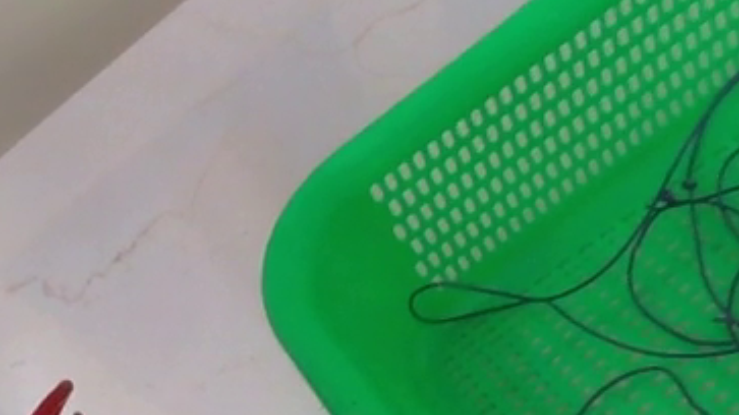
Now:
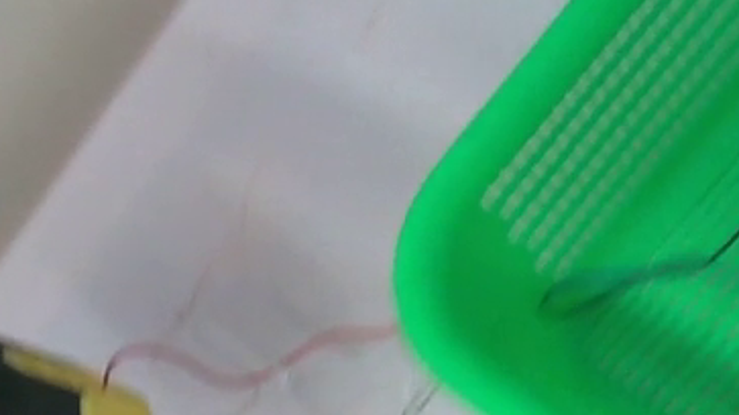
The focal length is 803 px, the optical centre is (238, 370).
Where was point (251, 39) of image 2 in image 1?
[262, 13]
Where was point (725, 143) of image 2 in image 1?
[618, 202]
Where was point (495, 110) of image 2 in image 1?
[404, 109]
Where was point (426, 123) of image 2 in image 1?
hidden
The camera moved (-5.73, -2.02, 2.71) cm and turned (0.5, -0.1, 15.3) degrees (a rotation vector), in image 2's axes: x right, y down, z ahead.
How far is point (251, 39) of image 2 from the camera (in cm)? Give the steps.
Same point in image 1: (262, 13)
Lens distortion: small
Corrected for the turn = (262, 13) rotated by (-0.5, 0.1, -15.3) degrees = (170, 27)
Parallax in x = 170 - 251 = -81 px
Pixels from centre = 170 - 238 = -68 px
Depth = (focal length * move right - pixels from centre * move ahead) / parallax = (803 * (-5.73) - (-68) * 2.71) / (-81) = (-4601.19 - (-184.28)) / (-81) = -4416.91 / (-81) = 54.5 cm
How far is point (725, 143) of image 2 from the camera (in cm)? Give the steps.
Same point in image 1: (618, 202)
Lens distortion: small
Corrected for the turn = (618, 202) rotated by (-0.5, 0.1, -15.3) degrees = (562, 115)
Parallax in x = 562 - 725 = -163 px
Pixels from centre = 562 - 238 = 324 px
Depth = (focal length * move right - pixels from centre * move ahead) / parallax = (803 * (-5.73) - 324 * 2.71) / (-163) = (-4601.19 - 878.04) / (-163) = -5479.23 / (-163) = 33.6 cm
